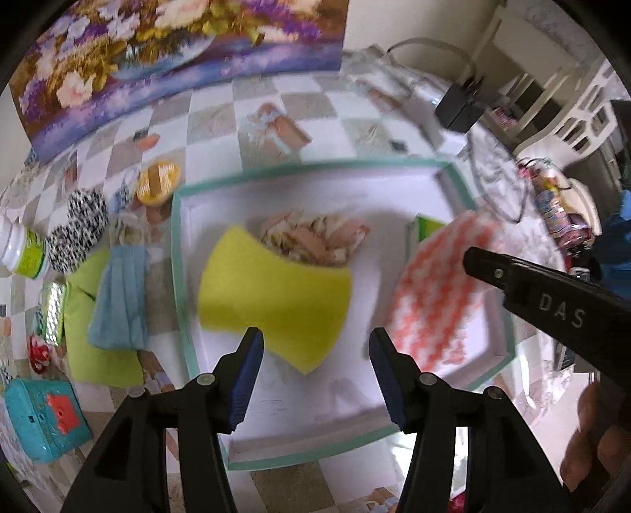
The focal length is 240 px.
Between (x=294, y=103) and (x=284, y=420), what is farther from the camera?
(x=294, y=103)

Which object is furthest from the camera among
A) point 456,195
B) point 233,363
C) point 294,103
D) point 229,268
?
point 294,103

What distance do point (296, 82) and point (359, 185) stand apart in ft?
0.693

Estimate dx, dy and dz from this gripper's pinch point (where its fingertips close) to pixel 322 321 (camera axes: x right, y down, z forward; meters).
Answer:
(0.006, -0.002, 0.024)

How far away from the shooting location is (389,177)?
24.1 cm

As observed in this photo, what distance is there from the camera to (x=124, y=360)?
0.161m

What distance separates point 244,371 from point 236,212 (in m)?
0.160

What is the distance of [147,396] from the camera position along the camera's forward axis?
0.062 m

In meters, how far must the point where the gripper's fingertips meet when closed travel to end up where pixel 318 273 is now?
0.044

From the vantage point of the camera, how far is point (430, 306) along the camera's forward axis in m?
0.179

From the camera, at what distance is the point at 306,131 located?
0.811 feet

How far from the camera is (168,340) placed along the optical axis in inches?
6.93

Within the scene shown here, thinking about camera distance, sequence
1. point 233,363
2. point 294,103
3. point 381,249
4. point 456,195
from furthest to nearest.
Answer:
point 294,103, point 456,195, point 381,249, point 233,363

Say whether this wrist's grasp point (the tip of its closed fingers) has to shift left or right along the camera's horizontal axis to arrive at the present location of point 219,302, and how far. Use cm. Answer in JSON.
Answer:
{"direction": "left", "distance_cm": 6.2}

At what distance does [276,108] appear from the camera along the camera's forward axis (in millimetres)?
254

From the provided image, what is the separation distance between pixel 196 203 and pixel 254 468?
231mm

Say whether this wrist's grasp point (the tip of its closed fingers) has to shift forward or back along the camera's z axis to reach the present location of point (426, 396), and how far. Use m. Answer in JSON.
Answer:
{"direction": "back", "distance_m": 0.064}

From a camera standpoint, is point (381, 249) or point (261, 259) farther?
point (381, 249)

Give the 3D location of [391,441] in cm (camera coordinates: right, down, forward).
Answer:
(7.0, 15.6, 17.4)

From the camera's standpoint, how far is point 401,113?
0.937 ft

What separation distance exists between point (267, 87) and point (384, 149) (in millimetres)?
192

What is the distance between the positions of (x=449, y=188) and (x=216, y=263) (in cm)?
26.2

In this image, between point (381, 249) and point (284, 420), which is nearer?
point (284, 420)

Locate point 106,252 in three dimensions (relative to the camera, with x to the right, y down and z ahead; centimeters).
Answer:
(-22.0, -2.0, 18.5)

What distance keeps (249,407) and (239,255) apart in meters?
0.121

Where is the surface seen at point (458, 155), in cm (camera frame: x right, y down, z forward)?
(21.3, -17.2, 28.4)

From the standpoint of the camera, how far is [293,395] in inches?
6.93
